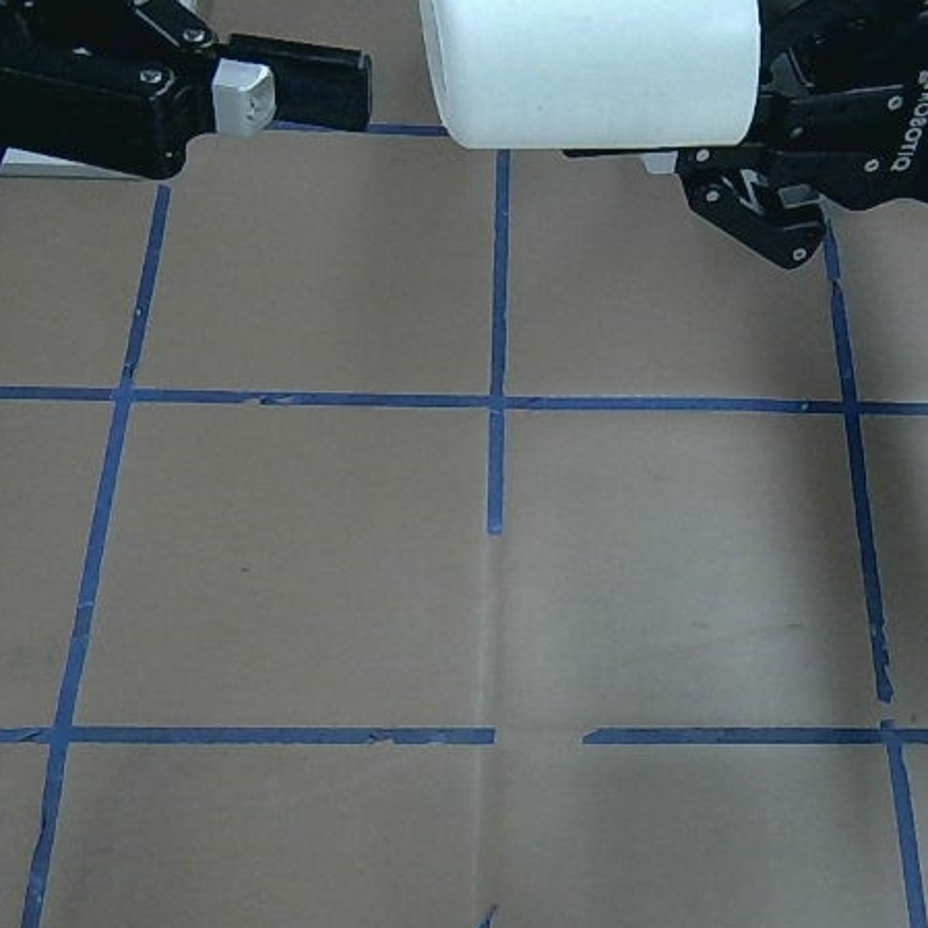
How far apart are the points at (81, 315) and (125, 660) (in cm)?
26.7
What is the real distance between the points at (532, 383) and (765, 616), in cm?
22.9
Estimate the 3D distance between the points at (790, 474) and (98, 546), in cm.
44.5
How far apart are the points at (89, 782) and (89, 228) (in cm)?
42.3
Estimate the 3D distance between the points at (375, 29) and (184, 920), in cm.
70.6
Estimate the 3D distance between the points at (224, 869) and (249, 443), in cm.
28.4
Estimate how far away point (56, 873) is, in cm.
79.8
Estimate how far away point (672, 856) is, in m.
0.822
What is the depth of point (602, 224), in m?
1.046
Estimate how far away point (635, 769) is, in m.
0.845
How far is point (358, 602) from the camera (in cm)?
89.5
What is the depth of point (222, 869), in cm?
80.4
